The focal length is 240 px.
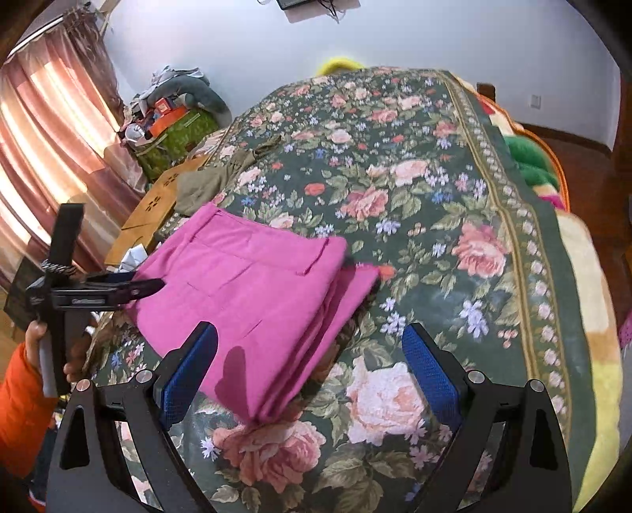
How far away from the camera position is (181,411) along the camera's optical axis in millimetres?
67

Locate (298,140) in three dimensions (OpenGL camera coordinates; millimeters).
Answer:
(-20, 221, -406)

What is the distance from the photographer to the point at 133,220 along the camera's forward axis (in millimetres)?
760

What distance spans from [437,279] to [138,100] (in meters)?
2.134

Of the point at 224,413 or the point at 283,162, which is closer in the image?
the point at 224,413

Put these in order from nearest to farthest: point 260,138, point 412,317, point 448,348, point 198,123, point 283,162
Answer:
point 448,348
point 412,317
point 283,162
point 260,138
point 198,123

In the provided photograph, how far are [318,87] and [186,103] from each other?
48.56 inches

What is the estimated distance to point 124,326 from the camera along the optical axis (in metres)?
0.196

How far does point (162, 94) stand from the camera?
45.80 inches

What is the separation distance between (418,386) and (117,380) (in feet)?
0.782

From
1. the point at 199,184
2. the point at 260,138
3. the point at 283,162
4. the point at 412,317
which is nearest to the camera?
the point at 412,317

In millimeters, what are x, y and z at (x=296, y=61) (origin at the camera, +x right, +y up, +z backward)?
(-77, 1220, -1117)

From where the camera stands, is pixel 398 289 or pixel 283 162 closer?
pixel 398 289

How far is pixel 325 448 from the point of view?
10.9cm

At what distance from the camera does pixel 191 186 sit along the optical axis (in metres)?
0.562

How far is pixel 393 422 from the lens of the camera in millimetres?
115

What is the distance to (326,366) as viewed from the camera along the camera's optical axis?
0.155 meters

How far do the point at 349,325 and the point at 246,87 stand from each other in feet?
5.761

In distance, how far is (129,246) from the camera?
654mm

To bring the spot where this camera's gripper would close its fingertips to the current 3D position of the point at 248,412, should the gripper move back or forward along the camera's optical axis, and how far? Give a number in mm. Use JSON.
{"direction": "back", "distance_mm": 22}

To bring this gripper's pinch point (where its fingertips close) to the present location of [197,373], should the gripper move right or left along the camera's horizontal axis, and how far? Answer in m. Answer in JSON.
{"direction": "left", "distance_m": 0.047}

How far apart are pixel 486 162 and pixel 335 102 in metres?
0.486

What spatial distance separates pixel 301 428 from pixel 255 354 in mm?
53

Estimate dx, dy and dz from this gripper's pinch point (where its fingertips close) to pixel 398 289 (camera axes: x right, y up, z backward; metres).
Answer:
(0.074, 0.014, -0.065)

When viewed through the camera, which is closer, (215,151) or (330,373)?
(330,373)

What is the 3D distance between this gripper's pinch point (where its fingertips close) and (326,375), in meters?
0.045

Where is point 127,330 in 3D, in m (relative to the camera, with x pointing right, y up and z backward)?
(-0.183, -0.070, -0.188)
